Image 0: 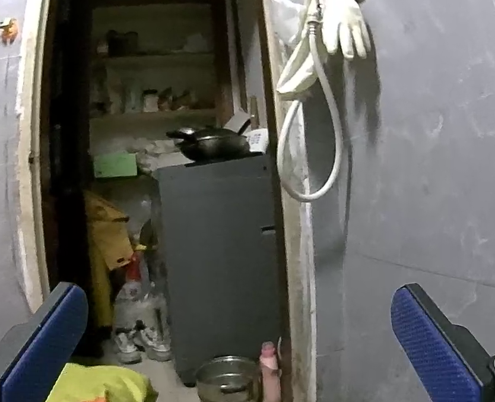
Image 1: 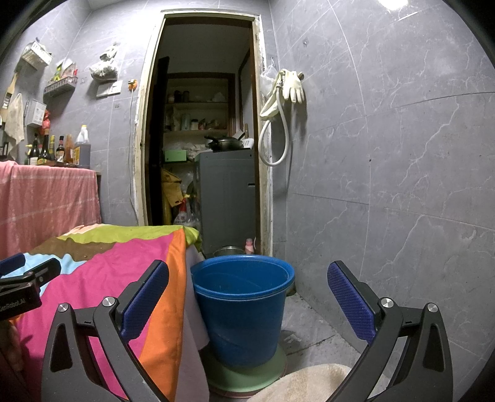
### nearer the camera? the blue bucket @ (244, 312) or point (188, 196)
When the blue bucket @ (244, 312) and point (188, 196) are compared by distance to the camera, the closer is the blue bucket @ (244, 312).

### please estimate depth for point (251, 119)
Point (251, 119) has a depth from the camera of 1.72 m.

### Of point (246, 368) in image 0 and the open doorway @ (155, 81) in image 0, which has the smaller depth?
From the camera's viewpoint, the closer of point (246, 368) in image 0 and the open doorway @ (155, 81) in image 0 is point (246, 368) in image 0.

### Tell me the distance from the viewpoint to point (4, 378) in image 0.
Seen from the camera, point (4, 378) in image 0 lies at a depth of 0.06 m.

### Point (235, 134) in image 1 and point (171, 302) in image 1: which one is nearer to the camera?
Comparing point (235, 134) in image 1 and point (171, 302) in image 1, the smaller distance from the camera belongs to point (171, 302) in image 1.

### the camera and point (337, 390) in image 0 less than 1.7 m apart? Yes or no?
Yes.

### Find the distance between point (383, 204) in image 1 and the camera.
Point (383, 204) in image 1 appears at a camera distance of 0.46 m.

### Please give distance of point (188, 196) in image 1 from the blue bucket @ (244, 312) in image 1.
Point (188, 196) in image 1 and the blue bucket @ (244, 312) in image 1 sit about 1.71 m from each other.

